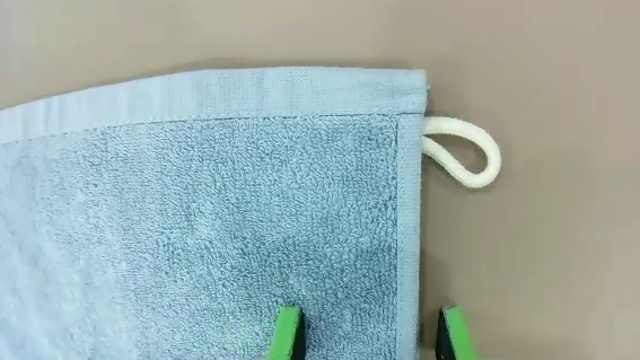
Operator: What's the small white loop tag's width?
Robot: 0.017 m
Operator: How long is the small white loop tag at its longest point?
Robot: 0.031 m
